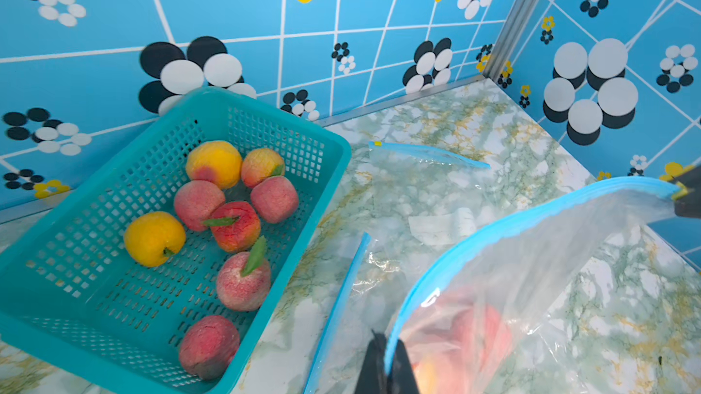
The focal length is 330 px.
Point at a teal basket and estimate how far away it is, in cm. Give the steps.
Position in the image: (98, 314)
Edge pixels: (75, 190), (282, 294)
Size in pixels = sqrt((282 - 75)**2 + (294 - 190)**2) = 232 px
Physical size ~ 27.4 cm
Distance = focal length * physical size / size in pixels = 330 * 27.4 / 232 = 39.0 cm
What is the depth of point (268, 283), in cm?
41.7
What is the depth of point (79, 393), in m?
0.35
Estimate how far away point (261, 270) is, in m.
0.41
